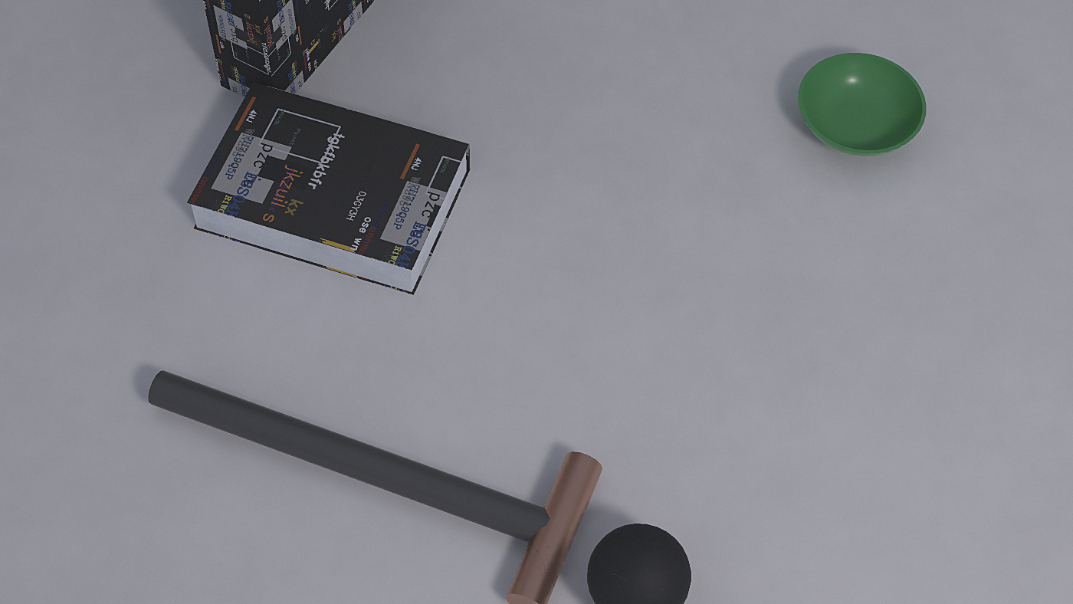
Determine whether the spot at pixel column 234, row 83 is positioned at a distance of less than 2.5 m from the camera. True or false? true
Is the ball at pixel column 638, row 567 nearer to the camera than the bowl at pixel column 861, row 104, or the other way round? the ball
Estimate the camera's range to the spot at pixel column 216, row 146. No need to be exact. 1.3 m
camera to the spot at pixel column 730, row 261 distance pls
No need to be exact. 1.3 m
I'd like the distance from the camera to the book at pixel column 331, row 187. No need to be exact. 1.3 m
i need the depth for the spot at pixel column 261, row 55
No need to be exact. 1.3 m
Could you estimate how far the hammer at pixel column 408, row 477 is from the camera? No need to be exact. 1.2 m
